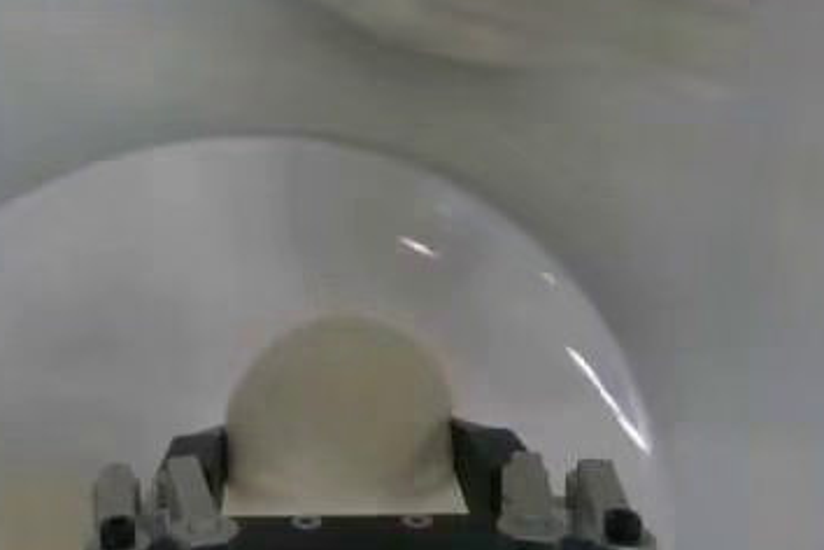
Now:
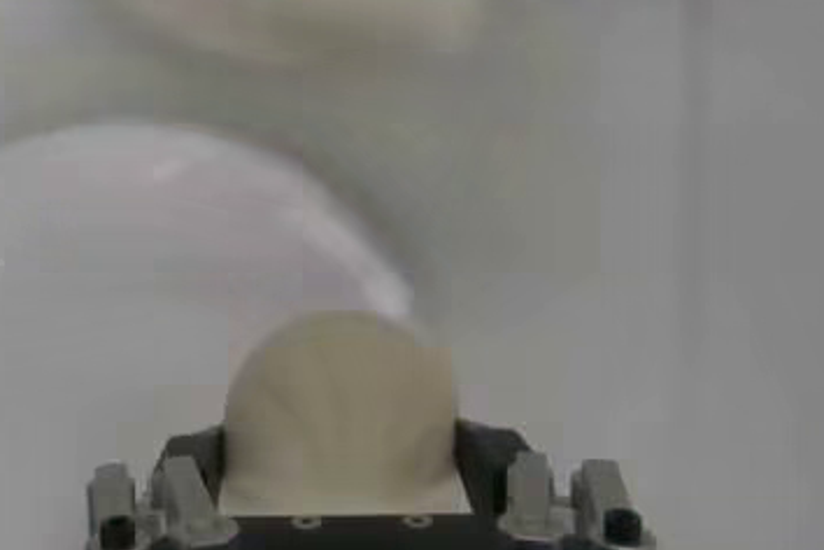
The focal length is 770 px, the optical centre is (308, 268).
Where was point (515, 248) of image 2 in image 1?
[791, 332]
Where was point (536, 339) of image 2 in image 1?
[810, 463]
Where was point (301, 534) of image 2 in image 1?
on the gripper
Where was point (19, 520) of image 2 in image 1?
out of view
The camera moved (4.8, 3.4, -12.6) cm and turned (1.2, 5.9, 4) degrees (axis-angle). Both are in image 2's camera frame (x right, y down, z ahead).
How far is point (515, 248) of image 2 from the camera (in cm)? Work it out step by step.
In image 1: (791, 332)
Lens distortion: small
With the camera's turn undone = (791, 332) rotated by (-1.2, -5.9, -4) degrees = (691, 315)
Parallax in x = 691 - 515 = 176 px
Pixels from centre = 691 - 308 = 383 px
Depth = (focal length × move right - pixels from centre × move ahead) / parallax = (770 × 4.8 - 383 × (-12.6)) / 176 = (3696 - (-4825.8)) / 176 = 8521.8 / 176 = 48.4 cm
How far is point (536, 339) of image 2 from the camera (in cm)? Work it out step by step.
In image 1: (810, 463)
Lens distortion: small
With the camera's turn undone = (810, 463) rotated by (-1.2, -5.9, -4) degrees = (718, 437)
Parallax in x = 718 - 536 = 182 px
Pixels from centre = 718 - 308 = 410 px
Depth = (focal length × move right - pixels from centre × move ahead) / parallax = (770 × 4.8 - 410 × (-12.6)) / 182 = (3696 - (-5166)) / 182 = 8862 / 182 = 48.7 cm
